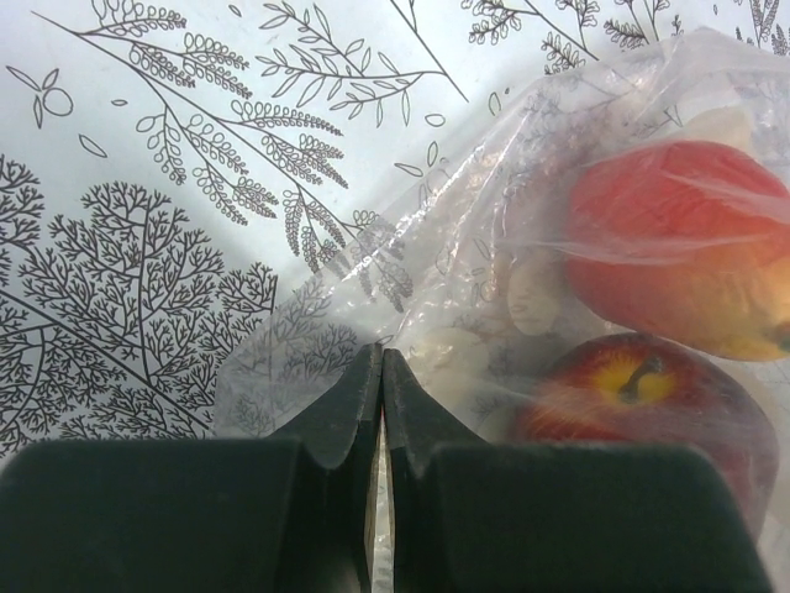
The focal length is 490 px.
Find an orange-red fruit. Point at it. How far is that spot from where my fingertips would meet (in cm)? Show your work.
Where the fingertips would meet: pixel (380, 359), depth ≈ 14.9 cm
Orange-red fruit: pixel (679, 227), depth ≈ 12.8 cm
Ahead = object depth - fingertip depth = 12.8 - 14.9 = -2.1 cm
Right of the fingertips ≈ 8.0 cm
Down from the fingertips ≈ -3.8 cm
Total distance = √(ahead² + right² + down²) = √((-2.1)² + 8.0² + (-3.8)²) = 9.1 cm
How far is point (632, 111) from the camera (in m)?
0.167
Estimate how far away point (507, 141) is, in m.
0.151
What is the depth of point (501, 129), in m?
0.149
